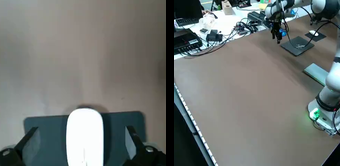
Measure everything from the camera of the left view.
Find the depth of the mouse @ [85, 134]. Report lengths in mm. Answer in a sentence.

Looking through the camera, the mouse @ [85, 134] is about 227 millimeters away.

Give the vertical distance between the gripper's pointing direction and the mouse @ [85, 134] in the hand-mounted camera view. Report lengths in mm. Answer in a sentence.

In the gripper frame, the vertical correction needed to align with the mouse @ [85, 134] is 44 millimeters down.

